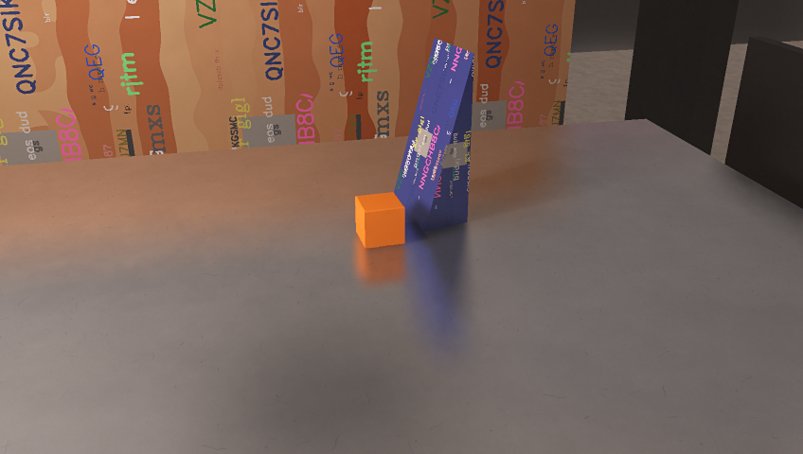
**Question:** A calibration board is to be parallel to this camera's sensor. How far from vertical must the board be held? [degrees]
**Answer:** roughly 25 deg

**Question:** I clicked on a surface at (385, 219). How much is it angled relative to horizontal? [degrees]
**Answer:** roughly 90 deg

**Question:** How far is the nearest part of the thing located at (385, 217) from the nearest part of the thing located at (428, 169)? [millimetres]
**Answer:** roughly 22 mm

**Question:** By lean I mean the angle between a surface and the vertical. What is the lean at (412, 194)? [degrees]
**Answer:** roughly 16 deg

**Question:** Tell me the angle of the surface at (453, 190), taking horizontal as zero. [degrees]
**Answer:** roughly 90 deg

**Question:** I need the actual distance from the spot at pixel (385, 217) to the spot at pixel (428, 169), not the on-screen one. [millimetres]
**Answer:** roughly 73 mm

